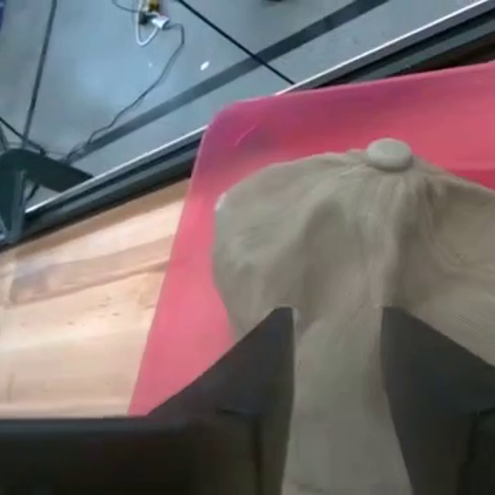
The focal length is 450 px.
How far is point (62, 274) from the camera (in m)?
0.401
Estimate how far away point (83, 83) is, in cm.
249.0
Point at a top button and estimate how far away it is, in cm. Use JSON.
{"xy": [388, 151], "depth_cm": 14.8}
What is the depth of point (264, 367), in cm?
7.1
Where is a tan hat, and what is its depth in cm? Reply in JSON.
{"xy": [358, 233], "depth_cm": 13.4}
